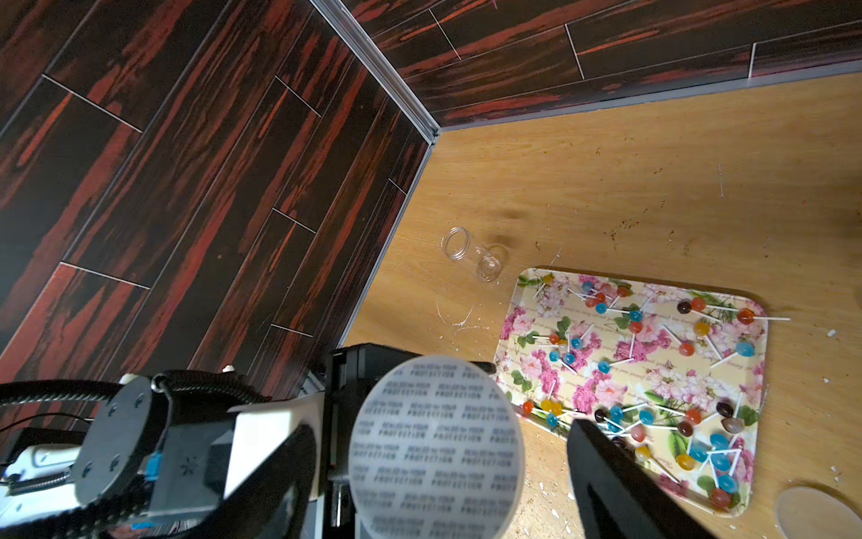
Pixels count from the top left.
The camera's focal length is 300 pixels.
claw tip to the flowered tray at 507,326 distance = 424 mm
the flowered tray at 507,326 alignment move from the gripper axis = 114 mm right, 218 mm down
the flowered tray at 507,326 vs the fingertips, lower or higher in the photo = higher
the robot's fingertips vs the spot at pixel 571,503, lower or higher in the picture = higher
